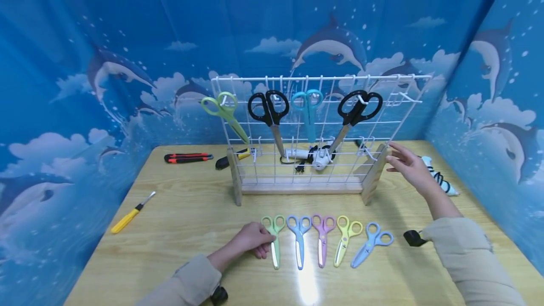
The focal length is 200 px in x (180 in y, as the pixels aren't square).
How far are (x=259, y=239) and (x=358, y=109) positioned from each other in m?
0.35

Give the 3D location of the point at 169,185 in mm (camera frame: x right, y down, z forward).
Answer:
(-313, 109, 613)

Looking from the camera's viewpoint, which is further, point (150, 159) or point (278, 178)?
point (150, 159)

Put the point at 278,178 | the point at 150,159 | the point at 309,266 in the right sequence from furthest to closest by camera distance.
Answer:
the point at 150,159 > the point at 278,178 > the point at 309,266

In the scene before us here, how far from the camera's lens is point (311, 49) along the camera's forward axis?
19.91 inches

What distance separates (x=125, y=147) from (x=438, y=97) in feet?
3.14

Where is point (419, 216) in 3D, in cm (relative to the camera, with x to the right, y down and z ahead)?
(38.3, 18.3, 52.4)

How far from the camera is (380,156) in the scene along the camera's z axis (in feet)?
1.52

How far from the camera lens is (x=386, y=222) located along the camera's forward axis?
51.4 centimetres

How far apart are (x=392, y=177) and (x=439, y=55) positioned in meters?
0.39

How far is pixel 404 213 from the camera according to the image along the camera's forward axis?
53.3 cm

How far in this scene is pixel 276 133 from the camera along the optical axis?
395 mm

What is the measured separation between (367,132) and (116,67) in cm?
79.6

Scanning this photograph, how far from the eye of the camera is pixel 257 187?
0.58m

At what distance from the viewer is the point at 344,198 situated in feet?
1.88

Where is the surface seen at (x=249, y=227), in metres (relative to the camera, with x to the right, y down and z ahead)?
(-0.052, 0.184, 0.454)

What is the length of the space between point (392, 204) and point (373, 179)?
0.401ft

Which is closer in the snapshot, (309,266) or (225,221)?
(309,266)

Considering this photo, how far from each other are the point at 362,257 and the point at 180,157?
0.61m

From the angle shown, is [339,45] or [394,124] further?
[394,124]

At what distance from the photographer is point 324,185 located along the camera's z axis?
1.883 ft

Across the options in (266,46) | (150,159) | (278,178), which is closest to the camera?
(266,46)

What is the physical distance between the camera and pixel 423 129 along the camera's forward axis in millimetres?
735
